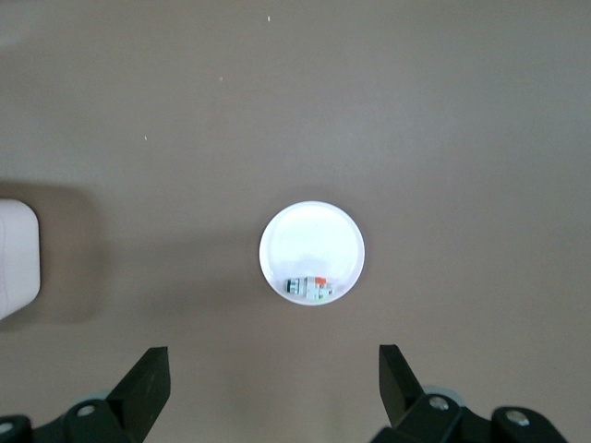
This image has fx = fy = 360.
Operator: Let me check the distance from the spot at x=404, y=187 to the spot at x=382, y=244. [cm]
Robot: About 10.7 cm, straight-line.
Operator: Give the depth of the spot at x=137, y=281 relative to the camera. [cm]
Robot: The camera is 65.8 cm from the spot at x=137, y=281.
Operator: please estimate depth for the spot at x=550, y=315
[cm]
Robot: Depth: 65.3 cm.
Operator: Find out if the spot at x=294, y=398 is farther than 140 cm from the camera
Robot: No.
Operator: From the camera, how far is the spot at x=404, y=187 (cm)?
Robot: The spot at x=404, y=187 sits about 63.1 cm away.
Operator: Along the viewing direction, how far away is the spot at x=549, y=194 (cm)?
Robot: That's 62.8 cm.
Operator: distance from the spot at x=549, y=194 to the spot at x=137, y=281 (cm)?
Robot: Roughly 76.2 cm.
